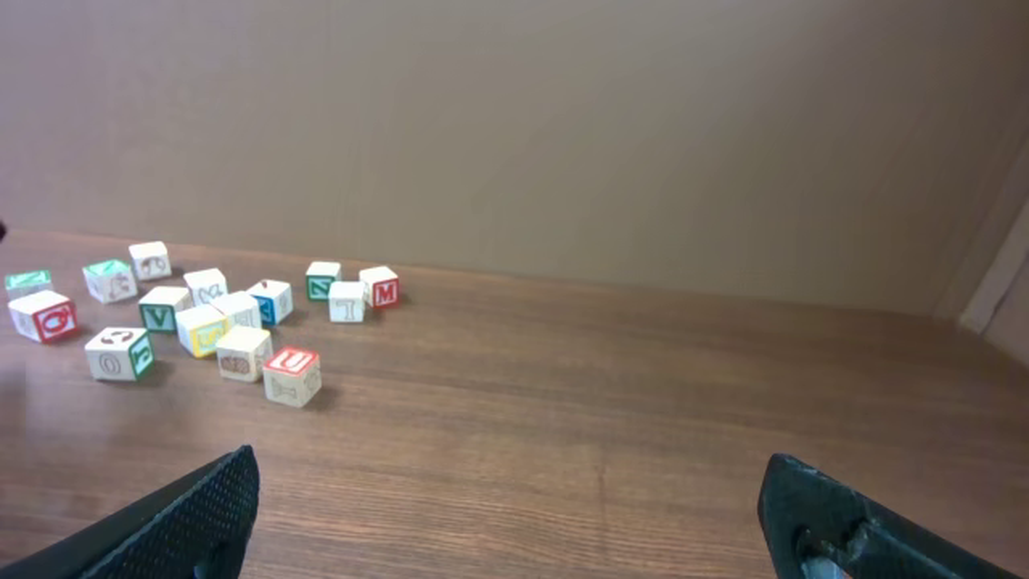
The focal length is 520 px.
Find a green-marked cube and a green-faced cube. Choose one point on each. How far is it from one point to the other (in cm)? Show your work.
Green-marked cube: pixel (29, 282), depth ≈ 46.1 cm
Green-faced cube: pixel (166, 299), depth ≈ 45.3 cm
Gap across the image ≈ 12.9 cm
Depth gap = 46.1 - 45.3 = 0.8 cm
Distance = sqrt(gap across the image^2 + depth gap^2) = sqrt(12.9^2 + 0.8^2) = 12.9 cm
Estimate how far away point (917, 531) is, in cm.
6.6
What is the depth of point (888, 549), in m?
0.06
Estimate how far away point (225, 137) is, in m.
0.58
